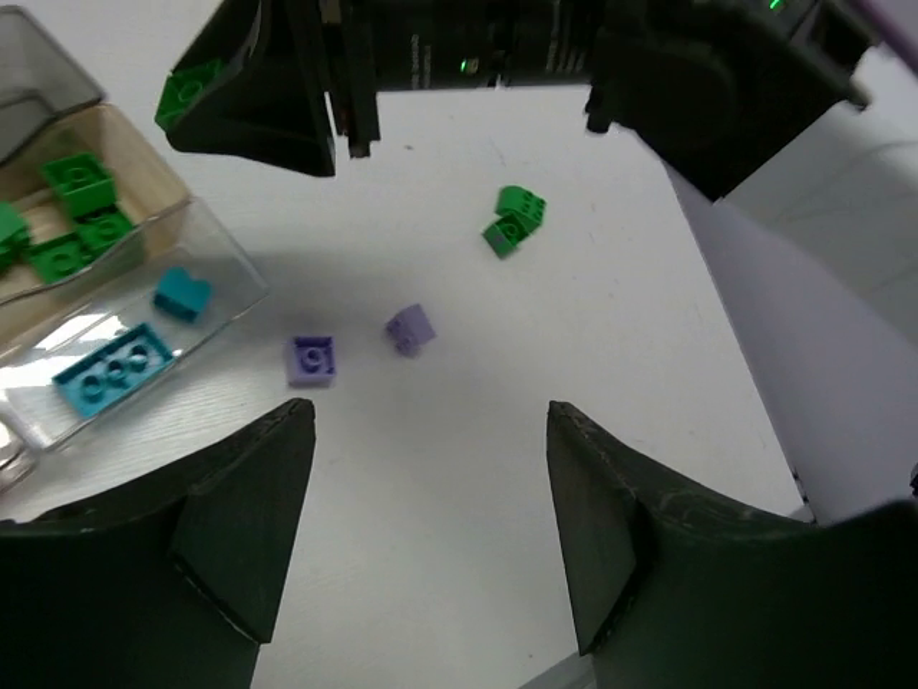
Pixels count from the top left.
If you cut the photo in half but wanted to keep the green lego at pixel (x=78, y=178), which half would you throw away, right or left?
Right
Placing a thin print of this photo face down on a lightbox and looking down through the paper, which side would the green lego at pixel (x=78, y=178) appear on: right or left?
Right
